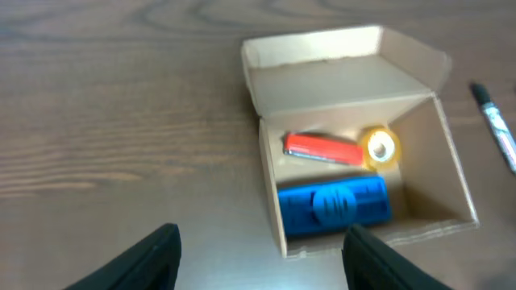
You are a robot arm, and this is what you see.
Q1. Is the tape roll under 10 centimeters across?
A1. yes

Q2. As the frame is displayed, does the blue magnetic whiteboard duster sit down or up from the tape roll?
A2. down

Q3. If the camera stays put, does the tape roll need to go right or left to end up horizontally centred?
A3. left

